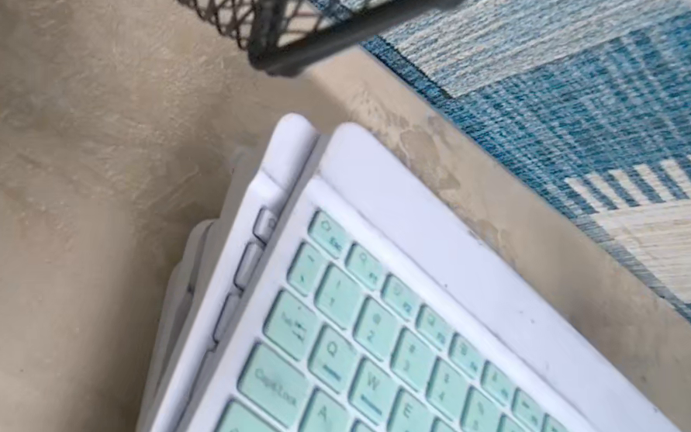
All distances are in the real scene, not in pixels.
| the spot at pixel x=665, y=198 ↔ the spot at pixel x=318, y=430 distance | 410 mm |
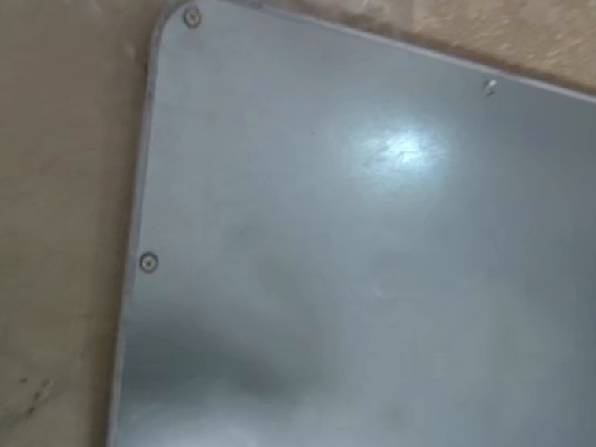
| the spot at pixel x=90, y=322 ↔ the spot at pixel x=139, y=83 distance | 43 mm |
